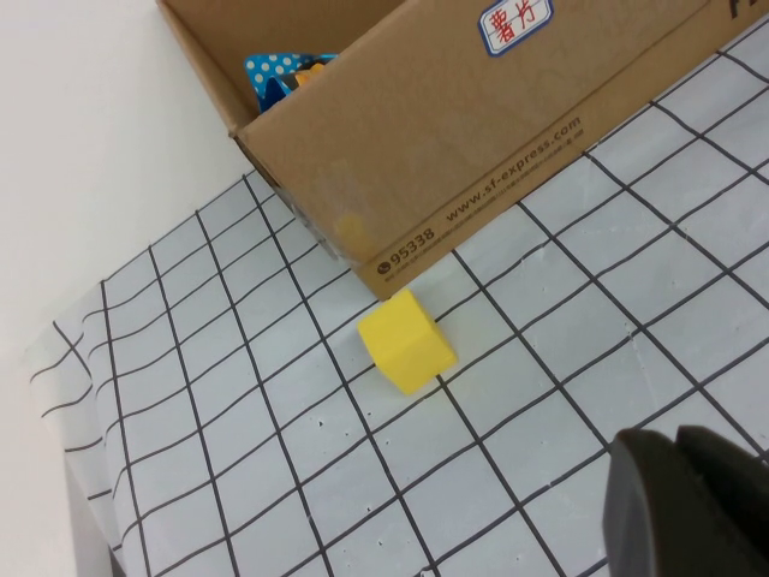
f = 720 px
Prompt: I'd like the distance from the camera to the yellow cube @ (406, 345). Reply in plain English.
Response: The yellow cube @ (406, 345) sits 376 millimeters from the camera.

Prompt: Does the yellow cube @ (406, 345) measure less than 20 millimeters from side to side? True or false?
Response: False

